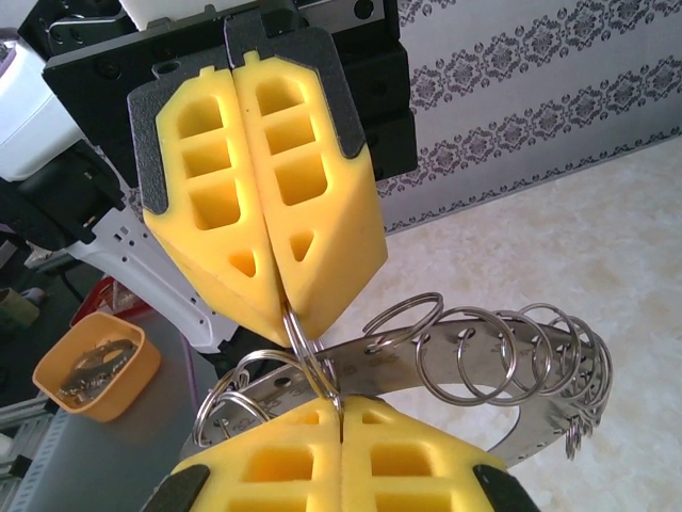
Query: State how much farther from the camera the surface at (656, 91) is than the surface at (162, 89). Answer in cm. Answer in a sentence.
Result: I'd say 58.0 centimetres.
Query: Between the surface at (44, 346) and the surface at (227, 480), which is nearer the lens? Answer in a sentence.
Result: It looks like the surface at (227, 480) is nearer.
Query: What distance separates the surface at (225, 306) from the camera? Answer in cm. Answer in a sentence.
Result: The camera is 9.7 centimetres from the surface at (225, 306).
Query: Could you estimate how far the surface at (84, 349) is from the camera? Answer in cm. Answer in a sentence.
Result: It's roughly 84.1 centimetres from the lens.
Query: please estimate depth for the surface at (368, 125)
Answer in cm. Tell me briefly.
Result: Around 14.5 centimetres.
